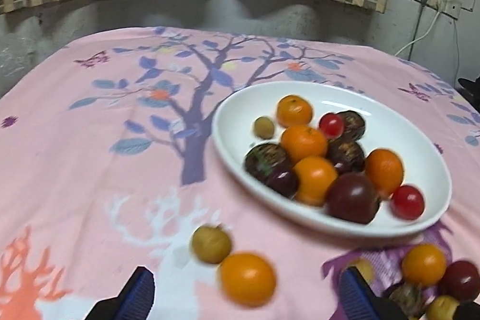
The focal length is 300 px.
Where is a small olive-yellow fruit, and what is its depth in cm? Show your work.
Position in the image: (211, 244)
Edges: (196, 258), (224, 230)
Size in pixels = sqrt((224 - 196)**2 + (258 - 230)**2) = 40 px
Real size ~ 2.8 cm
Depth = focal length * real size / size in pixels = 300 * 2.8 / 40 = 21.0 cm
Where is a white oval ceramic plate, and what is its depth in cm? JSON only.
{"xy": [432, 149], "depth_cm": 29.4}
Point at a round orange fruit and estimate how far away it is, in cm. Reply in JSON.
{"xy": [248, 280], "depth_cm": 17.2}
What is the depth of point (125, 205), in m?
0.234
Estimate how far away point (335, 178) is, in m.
0.230
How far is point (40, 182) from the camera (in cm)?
23.3
